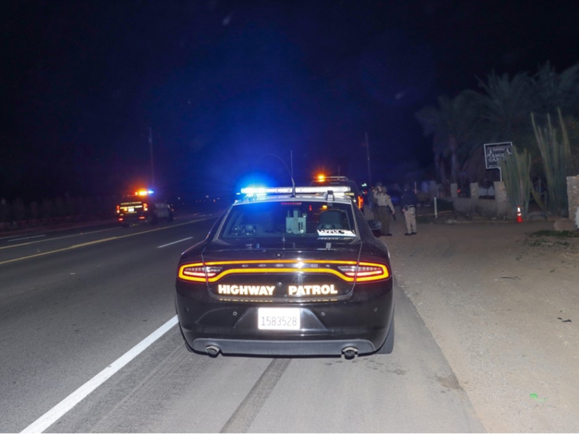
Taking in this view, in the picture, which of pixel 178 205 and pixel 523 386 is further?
pixel 178 205

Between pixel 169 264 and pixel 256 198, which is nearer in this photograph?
pixel 256 198

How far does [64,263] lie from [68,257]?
1572 mm

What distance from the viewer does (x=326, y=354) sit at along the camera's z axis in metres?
5.50

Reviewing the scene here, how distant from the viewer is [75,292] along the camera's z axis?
36.7 feet

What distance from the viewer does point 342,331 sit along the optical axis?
541 centimetres

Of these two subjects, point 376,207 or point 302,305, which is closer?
point 302,305

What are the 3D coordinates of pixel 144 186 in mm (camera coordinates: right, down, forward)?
(-15052, -3135, 63933)

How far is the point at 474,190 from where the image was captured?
30.2 m

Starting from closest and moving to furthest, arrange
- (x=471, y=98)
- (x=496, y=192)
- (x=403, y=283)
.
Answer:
(x=403, y=283)
(x=496, y=192)
(x=471, y=98)

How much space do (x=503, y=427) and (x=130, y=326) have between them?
203 inches

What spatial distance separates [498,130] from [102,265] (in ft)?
110

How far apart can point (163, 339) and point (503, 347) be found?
395 cm

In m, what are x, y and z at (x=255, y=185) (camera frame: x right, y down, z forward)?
(-0.80, -0.75, 14.67)

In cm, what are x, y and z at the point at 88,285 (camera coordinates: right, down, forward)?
(-391, 133, 1200)

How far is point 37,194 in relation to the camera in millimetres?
52176

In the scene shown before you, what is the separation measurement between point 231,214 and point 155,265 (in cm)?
819

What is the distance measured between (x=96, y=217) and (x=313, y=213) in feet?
139

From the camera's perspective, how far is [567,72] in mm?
39307

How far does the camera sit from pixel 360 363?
6.40 metres

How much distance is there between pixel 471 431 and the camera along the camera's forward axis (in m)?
4.57

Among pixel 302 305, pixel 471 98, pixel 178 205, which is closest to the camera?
pixel 302 305

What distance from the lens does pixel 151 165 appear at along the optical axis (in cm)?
5036
